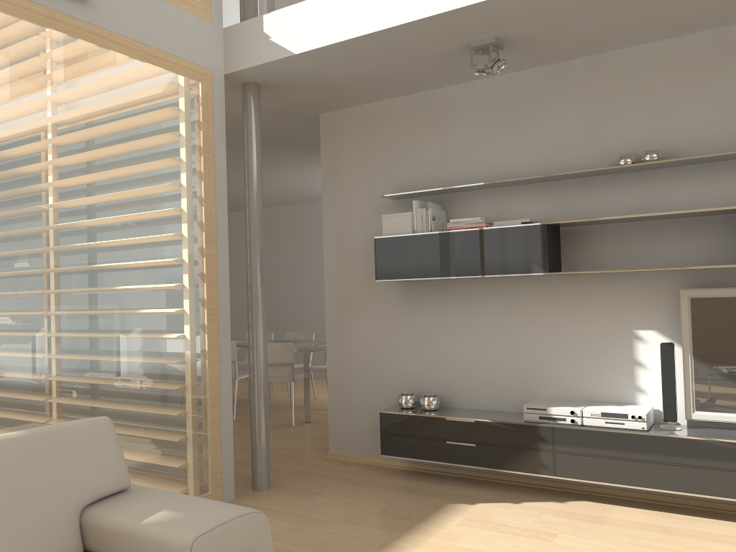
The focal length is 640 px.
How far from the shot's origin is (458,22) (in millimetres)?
3400

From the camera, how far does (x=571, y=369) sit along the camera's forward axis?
3998mm

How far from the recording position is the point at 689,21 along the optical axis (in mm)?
3486

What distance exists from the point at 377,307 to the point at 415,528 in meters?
1.74

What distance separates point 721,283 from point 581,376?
0.96 m

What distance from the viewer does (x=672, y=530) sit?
3297mm

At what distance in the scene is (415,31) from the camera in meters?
3.51

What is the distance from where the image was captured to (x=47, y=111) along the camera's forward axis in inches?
120

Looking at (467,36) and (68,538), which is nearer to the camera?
(68,538)

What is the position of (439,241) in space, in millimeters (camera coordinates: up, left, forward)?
(223, -466, 4156)

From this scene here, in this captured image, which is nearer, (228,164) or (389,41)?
(389,41)

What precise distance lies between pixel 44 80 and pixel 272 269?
7227 millimetres

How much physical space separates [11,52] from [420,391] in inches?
125

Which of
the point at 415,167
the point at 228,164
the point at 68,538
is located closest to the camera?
the point at 68,538

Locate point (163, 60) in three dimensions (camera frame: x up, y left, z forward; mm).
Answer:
(1239, 1177, 3669)

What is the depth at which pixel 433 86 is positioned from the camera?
445 cm

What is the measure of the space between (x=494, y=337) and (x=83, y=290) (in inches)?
99.9

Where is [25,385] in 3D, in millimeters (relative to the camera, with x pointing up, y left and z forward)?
(-501, 1566, 2914)

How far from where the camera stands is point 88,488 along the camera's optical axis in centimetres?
218

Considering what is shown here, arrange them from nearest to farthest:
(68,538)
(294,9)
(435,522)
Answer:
(68,538) → (435,522) → (294,9)

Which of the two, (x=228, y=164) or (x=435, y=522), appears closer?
(x=435, y=522)

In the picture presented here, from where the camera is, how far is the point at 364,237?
4.81m

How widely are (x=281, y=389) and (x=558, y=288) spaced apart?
5373 millimetres
